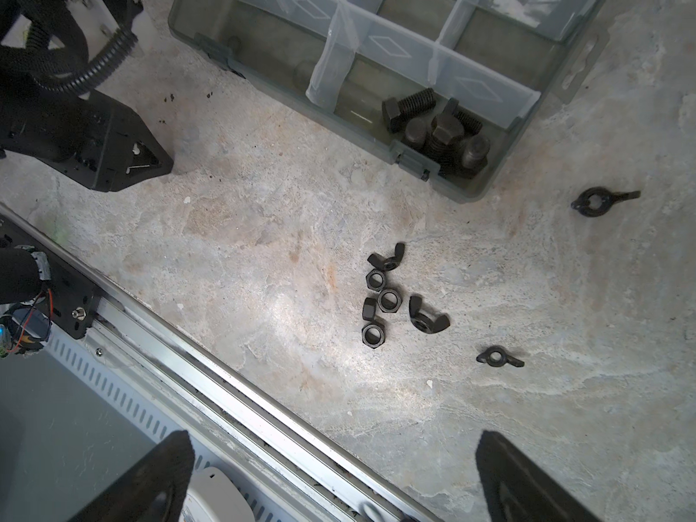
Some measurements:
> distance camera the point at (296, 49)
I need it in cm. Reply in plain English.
The camera sees the point at (296, 49) at a depth of 28.8cm.
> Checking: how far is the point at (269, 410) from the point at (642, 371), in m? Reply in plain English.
The real-world distance between the point at (269, 410) and the point at (642, 371) is approximately 0.330m.
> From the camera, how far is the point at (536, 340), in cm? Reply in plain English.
The estimated depth of the point at (536, 340) from the camera is 24.9cm.
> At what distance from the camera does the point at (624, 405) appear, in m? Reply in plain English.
The distance between the lens and the point at (624, 405) is 0.236m.
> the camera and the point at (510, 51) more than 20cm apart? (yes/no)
Yes.
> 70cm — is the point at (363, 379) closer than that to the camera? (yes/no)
Yes.
